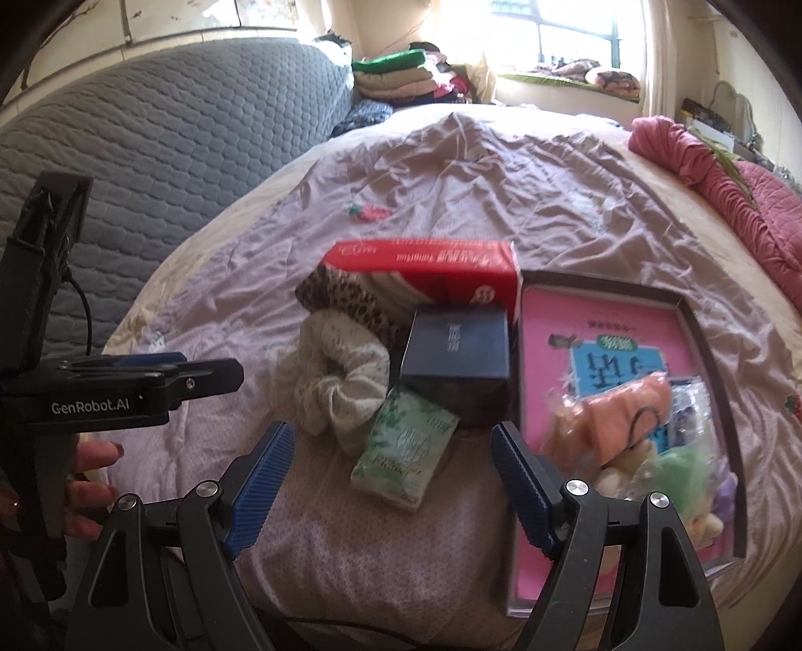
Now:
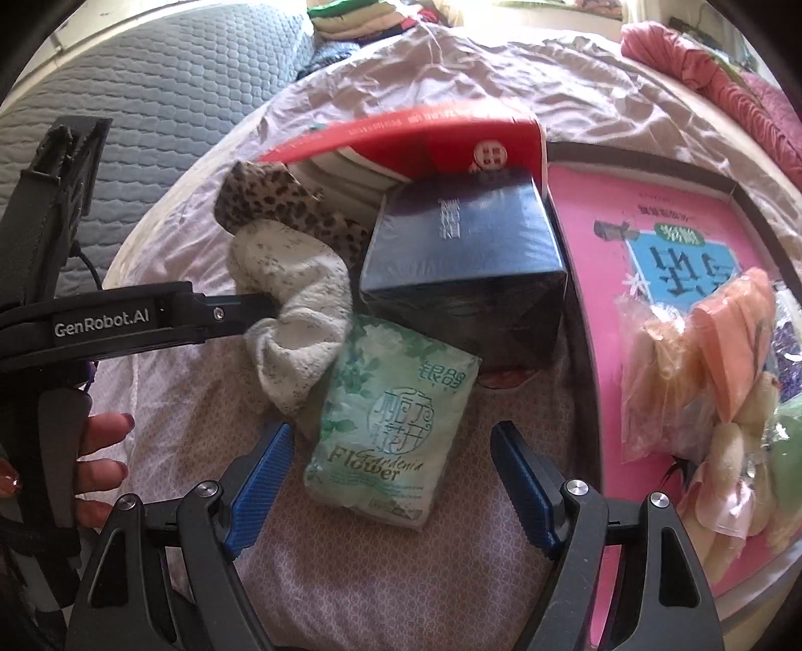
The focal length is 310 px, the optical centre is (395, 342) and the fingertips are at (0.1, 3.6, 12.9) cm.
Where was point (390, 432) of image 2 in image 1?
[407, 450]
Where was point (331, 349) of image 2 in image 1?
[378, 402]
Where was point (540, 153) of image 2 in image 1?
[516, 296]
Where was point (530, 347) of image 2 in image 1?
[488, 415]
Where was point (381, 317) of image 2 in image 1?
[408, 388]
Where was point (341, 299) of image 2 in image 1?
[384, 374]
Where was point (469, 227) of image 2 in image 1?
[463, 345]
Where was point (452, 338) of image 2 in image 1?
[445, 404]
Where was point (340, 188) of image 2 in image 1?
[386, 295]
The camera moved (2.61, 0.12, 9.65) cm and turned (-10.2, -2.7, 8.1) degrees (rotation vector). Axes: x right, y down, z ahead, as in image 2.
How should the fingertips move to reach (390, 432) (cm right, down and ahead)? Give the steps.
Match in image 1: (407, 450)
Lens distortion: too large to triangulate
Depth by eye ≈ 10.2 cm
Right of the camera = (x - centre x) × depth / focal length = (390 - 395) × 10.2 / 310 = -0.2 cm
Down from the camera = (y - centre y) × depth / focal length = (432 - 342) × 10.2 / 310 = 3.0 cm
Offset = (right, down, depth) - fingertips = (-0.2, 3.0, 10.2) - (0.1, 3.6, 12.9) = (-0.3, -0.6, -2.7) cm
Would closing now pinch that exact spot? maybe
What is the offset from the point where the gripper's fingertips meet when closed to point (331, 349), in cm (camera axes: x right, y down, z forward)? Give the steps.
Match in image 1: (378, 402)
Lens distortion: small
Corrected for the turn = (378, 402) rotated by (10.2, 2.7, -8.1) degrees = (397, 347)
Disparity in x = 397 - 331 = 66 px
Pixels from centre = 397 - 395 = 2 px
Depth = (focal length × move right - pixels from centre × move ahead) / disparity = (310 × 2.61 - 2 × 9.65) / 66 = (809.1 - 19.3) / 66 = 789.8 / 66 = 12.0 cm
Right of the camera = (x - centre x) × depth / focal length = (331 - 395) × 12.0 / 310 = -2.5 cm
Down from the camera = (y - centre y) × depth / focal length = (349 - 342) × 12.0 / 310 = 0.3 cm
Offset = (right, down, depth) - fingertips = (-2.5, 0.3, 12.0) - (0.1, 3.6, 12.9) = (-2.6, -3.3, -0.9) cm
Would closing now pinch that exact spot? no
